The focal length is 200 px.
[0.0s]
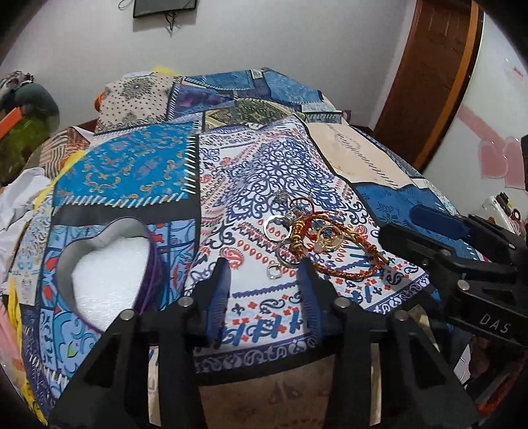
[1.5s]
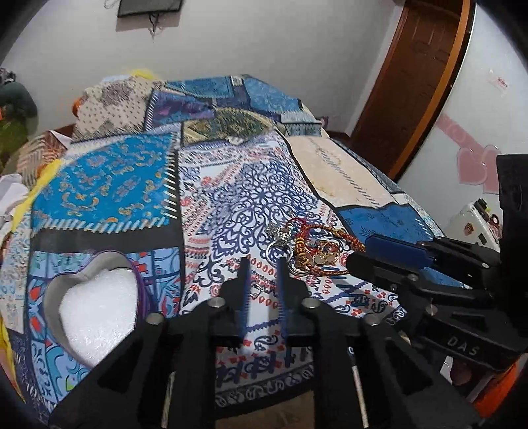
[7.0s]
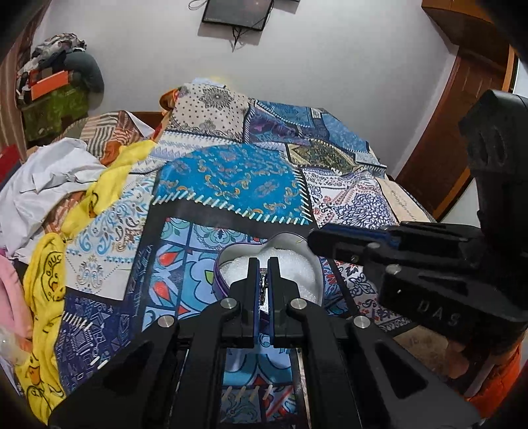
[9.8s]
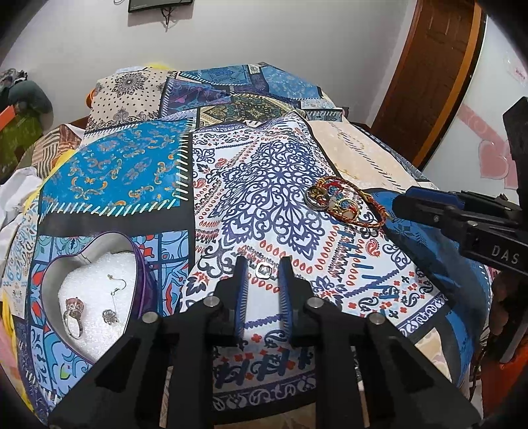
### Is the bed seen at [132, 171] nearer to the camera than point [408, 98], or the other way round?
The bed seen at [132, 171]

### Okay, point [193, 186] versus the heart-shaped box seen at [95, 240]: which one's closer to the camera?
The heart-shaped box seen at [95, 240]

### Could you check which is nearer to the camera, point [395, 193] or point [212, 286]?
Point [212, 286]

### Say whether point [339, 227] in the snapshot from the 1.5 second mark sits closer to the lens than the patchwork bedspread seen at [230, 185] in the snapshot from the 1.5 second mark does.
Yes

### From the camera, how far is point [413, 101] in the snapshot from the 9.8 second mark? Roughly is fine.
About 49 inches

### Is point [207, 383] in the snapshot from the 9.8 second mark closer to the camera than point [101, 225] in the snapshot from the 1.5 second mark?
Yes

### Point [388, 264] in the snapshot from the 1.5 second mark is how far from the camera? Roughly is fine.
About 4 inches

